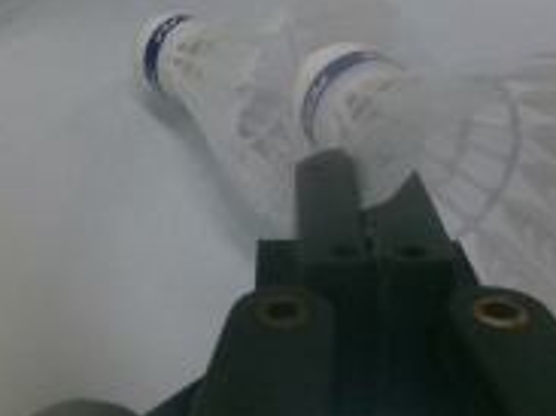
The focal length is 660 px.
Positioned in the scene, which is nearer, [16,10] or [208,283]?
[208,283]

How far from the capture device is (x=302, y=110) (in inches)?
5.63

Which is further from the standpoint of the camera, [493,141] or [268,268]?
[493,141]

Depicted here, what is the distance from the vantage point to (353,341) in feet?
0.269

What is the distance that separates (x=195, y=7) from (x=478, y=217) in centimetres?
13.4

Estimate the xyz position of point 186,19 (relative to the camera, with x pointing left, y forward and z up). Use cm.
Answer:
(2.7, 19.1, 5.5)

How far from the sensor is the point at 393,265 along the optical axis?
0.259 feet

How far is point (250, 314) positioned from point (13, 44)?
0.199 meters

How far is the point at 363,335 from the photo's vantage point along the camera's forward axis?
82 mm

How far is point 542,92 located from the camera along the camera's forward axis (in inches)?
5.25

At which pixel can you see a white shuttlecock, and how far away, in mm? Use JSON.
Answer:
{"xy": [496, 132], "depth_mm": 141}

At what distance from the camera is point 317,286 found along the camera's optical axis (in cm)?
8.1

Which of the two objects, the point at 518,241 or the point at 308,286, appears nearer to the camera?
the point at 308,286

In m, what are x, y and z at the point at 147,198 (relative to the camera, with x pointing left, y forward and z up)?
(0.038, 0.193, 0.003)

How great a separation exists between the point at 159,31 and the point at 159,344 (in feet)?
0.290

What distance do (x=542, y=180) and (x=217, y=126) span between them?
0.078 m

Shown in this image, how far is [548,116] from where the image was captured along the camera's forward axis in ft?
0.443

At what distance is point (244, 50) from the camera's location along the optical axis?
160mm
